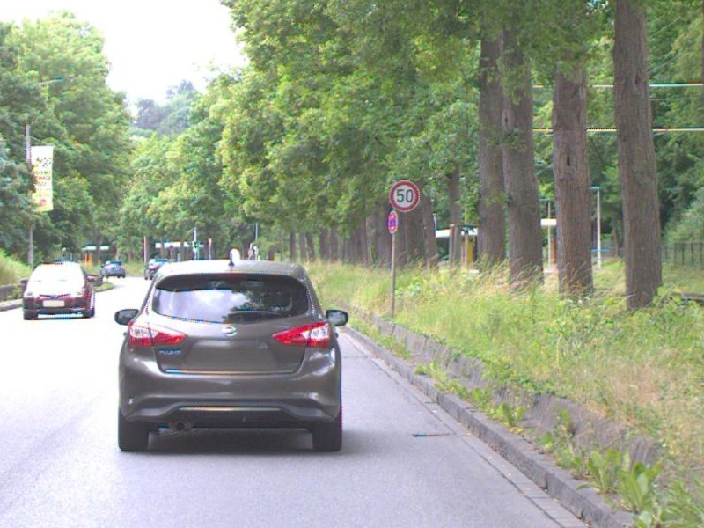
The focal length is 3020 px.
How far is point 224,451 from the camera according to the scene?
2402 cm

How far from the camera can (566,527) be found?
1741 cm

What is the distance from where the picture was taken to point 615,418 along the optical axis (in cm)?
2153

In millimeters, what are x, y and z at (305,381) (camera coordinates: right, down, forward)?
(-345, 878, 22650)

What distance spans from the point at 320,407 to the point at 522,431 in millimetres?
2759

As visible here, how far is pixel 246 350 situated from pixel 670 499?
6.98 metres

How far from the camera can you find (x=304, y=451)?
24.2 m

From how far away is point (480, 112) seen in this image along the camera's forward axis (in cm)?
6684

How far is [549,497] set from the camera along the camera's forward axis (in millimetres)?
19645

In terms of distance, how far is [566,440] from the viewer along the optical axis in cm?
2152

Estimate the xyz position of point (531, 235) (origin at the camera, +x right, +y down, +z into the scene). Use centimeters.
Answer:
(361, -57, 6042)

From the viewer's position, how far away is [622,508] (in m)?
17.1

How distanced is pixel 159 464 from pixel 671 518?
7.98 meters

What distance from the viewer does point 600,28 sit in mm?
41126

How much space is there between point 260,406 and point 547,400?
182 inches

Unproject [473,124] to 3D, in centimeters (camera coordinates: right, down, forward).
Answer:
(276, -314, 6840)
